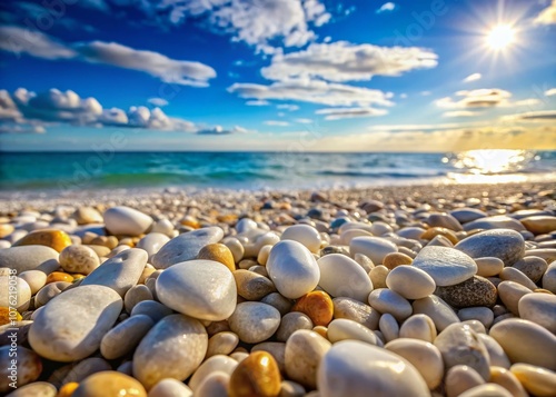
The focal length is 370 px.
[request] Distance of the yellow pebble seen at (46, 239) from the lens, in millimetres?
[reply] about 355 mm
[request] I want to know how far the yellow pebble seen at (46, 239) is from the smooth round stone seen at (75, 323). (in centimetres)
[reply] about 20.2 cm
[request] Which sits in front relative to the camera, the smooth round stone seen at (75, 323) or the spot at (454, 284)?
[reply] the smooth round stone seen at (75, 323)
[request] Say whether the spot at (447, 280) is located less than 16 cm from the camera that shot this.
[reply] no
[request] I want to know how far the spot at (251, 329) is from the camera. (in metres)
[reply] about 0.202 m
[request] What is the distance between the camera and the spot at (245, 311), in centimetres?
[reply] about 21.0 cm
